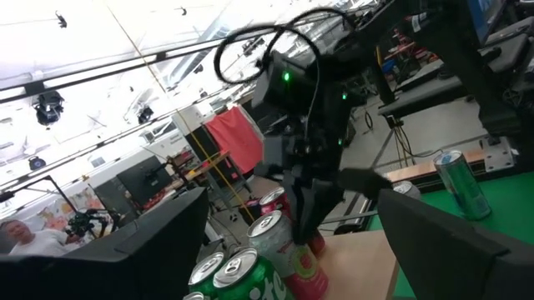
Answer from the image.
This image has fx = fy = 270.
With two side-by-side cameras at this spot, which would have the smaller pixel offset between views: the green can at [247, 279] or the red cola can at [273, 202]?
A) the green can
B) the red cola can
B
If you convert top-origin pixel y to y-up coordinates using y' = height - y, which has the larger y', the red cola can at [273, 202] or the green can at [247, 279]?
A) the red cola can
B) the green can
A
